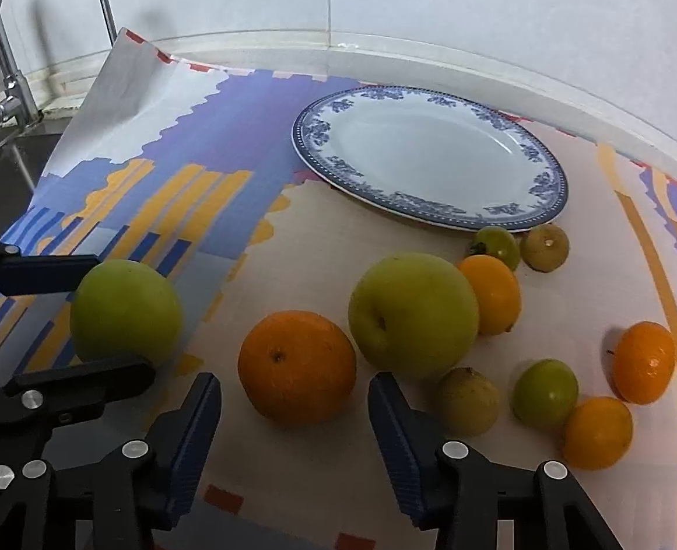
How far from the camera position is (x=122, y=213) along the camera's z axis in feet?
0.68

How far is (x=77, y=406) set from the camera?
0.273 feet

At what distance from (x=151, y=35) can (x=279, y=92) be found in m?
0.23

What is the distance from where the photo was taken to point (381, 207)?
19.5 cm

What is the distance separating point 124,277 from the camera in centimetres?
11.7

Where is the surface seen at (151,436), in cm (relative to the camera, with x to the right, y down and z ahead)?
(-4.6, 4.1, 7.5)

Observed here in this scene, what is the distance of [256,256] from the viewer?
0.18 meters

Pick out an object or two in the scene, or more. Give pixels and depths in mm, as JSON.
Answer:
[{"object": "plate", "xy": [546, 185], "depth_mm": 232}, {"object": "pale small fruit", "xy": [467, 401], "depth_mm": 118}, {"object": "small orange fruit", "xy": [493, 293], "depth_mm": 143}, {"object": "large orange", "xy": [296, 365], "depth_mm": 110}]

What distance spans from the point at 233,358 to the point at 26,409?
0.09m

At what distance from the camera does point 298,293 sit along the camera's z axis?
171 mm

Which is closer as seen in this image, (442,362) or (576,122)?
(442,362)

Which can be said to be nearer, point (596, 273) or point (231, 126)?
point (596, 273)

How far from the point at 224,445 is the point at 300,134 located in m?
0.21

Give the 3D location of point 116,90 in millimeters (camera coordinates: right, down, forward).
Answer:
(-234, -205, 298)

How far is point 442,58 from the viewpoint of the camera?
0.32m

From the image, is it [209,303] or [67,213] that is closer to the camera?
[209,303]

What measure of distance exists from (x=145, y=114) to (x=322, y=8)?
224 millimetres

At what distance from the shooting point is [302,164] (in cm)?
24.4
